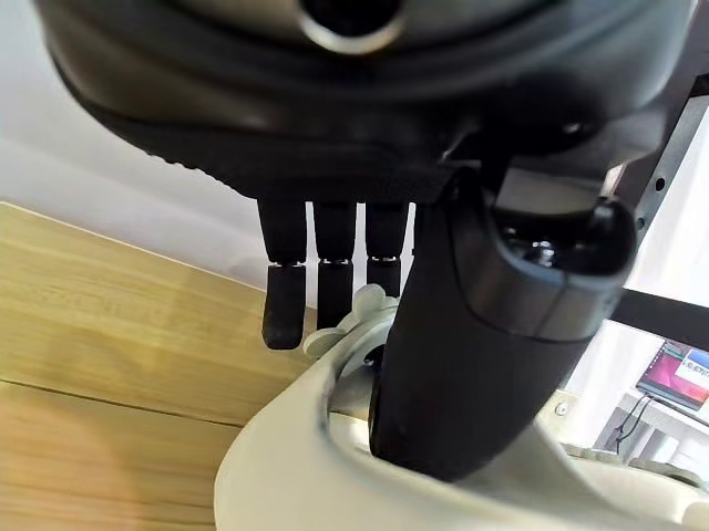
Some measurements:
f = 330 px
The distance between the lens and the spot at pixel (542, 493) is 8.0 cm.
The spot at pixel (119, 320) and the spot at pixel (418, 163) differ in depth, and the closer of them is the spot at pixel (418, 163).
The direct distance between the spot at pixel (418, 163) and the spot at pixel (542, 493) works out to 8.1 cm.
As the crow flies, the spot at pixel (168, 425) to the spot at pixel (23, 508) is 5.9 cm.
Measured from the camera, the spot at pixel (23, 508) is 11.8 cm away.
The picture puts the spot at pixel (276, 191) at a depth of 7.9 cm.
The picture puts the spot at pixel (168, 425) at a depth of 17.1 cm.
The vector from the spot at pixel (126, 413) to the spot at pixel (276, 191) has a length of 15.6 cm.
